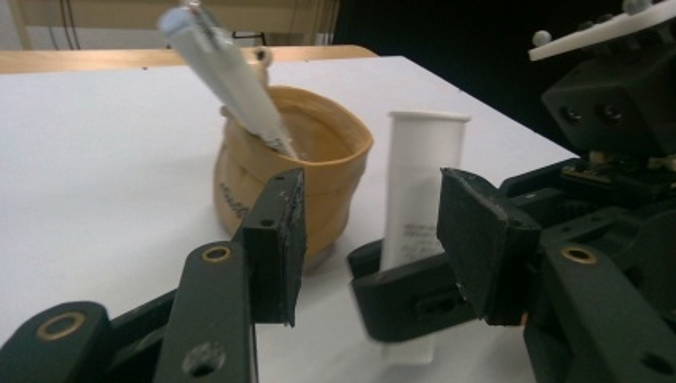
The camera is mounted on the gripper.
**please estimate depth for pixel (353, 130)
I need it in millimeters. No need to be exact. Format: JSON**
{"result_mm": 195}

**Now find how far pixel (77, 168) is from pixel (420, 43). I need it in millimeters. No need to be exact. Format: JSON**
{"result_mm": 1143}

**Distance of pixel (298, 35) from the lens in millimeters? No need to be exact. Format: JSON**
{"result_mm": 1761}

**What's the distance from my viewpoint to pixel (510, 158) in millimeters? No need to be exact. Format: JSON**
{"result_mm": 383}

